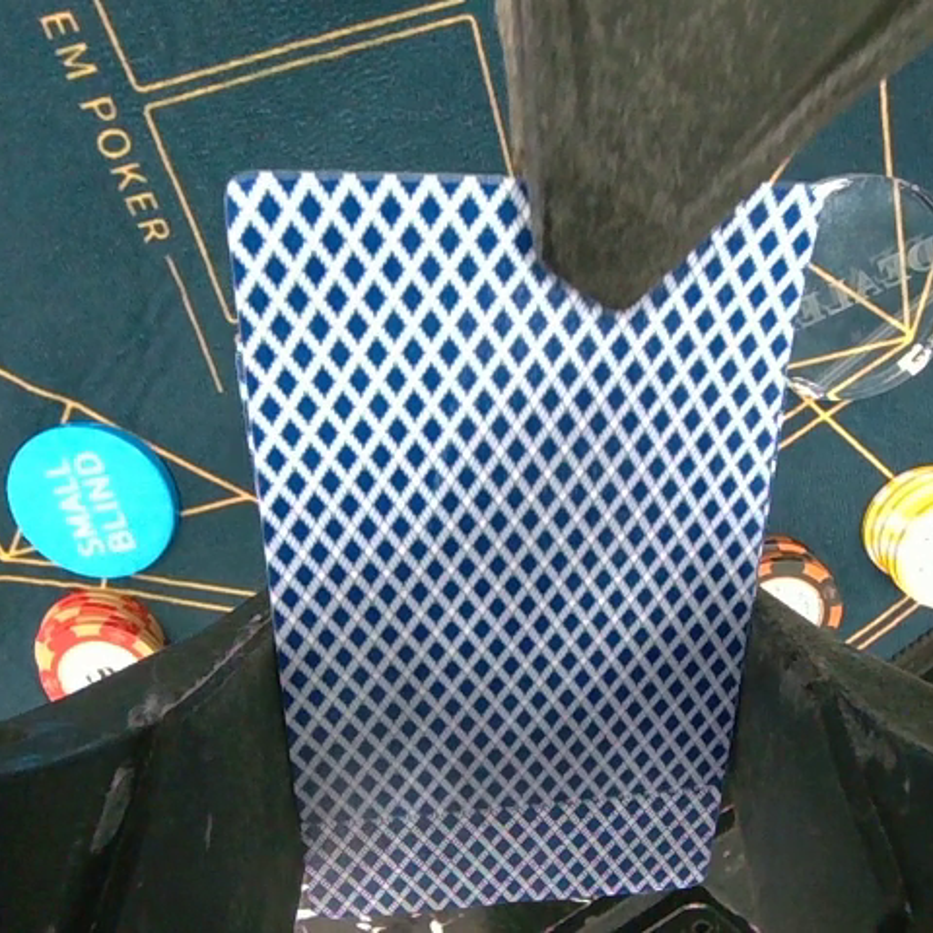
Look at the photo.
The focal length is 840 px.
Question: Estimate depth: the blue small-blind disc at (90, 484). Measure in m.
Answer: approximately 0.250 metres

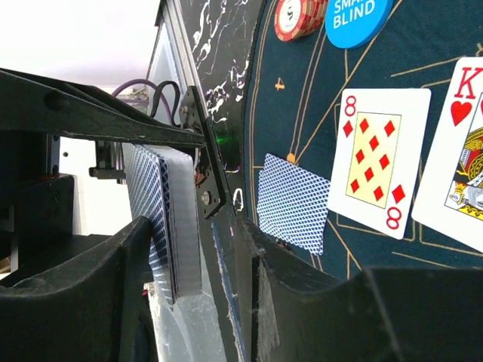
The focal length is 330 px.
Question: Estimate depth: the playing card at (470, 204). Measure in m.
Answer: approximately 0.160 metres

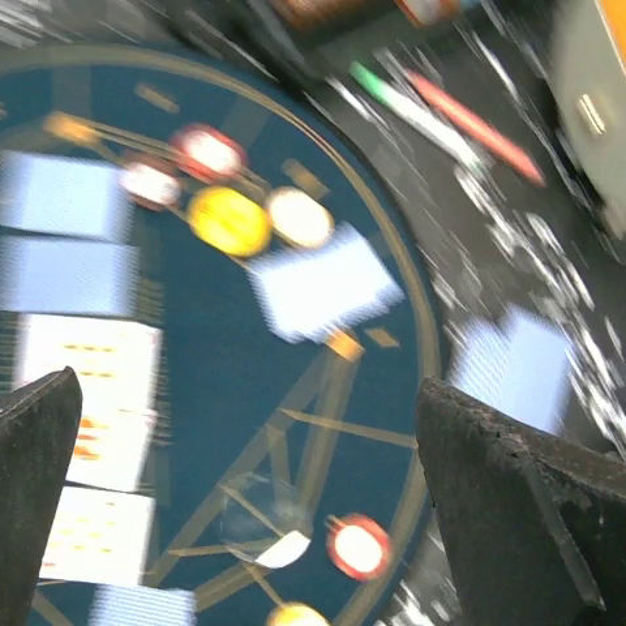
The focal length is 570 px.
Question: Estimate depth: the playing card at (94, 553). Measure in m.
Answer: approximately 0.405 metres

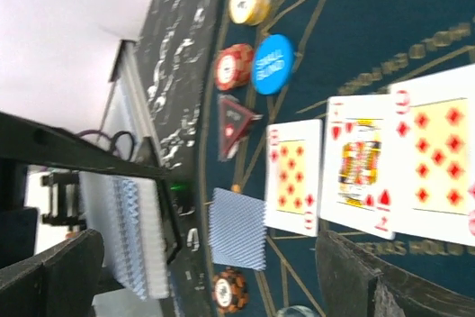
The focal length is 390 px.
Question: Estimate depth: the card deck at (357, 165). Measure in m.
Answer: approximately 0.259 metres

